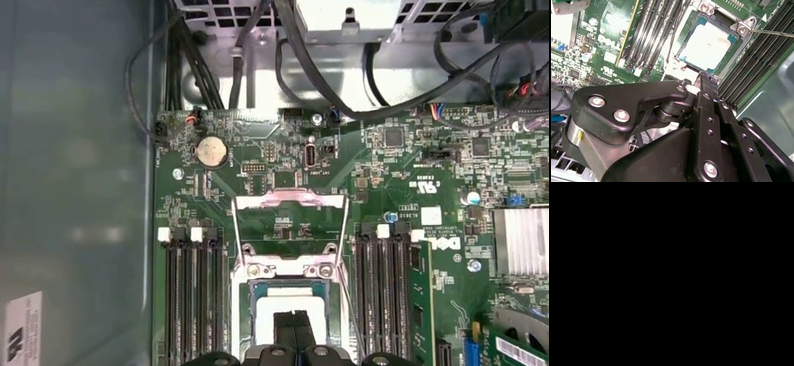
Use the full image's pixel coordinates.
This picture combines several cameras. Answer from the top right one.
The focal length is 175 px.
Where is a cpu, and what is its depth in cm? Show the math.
Position in the image: (707, 45)
Edge pixels: (695, 65), (718, 28)
Apparent size = sqrt((718 - 695)**2 + (65 - 28)**2) = 44 px
True size ~ 4.8 cm
Depth = focal length * true size / apparent size = 175 * 4.8 / 44 = 19.1 cm
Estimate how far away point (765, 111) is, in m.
0.20
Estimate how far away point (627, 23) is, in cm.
18.7
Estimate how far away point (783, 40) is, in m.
0.19
